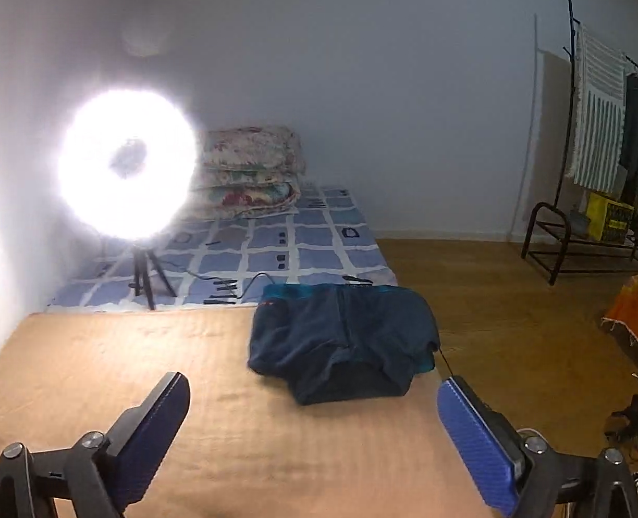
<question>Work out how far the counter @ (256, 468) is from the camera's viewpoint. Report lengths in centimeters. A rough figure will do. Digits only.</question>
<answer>36</answer>
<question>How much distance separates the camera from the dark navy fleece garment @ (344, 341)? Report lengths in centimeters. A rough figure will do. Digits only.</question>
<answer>49</answer>
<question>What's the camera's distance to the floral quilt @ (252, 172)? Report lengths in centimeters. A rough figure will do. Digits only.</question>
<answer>115</answer>
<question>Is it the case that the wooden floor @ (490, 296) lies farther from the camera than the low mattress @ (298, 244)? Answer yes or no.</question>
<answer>yes</answer>
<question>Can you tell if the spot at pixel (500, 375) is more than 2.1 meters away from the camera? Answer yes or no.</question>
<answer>no</answer>
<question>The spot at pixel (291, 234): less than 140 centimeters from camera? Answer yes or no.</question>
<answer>yes</answer>
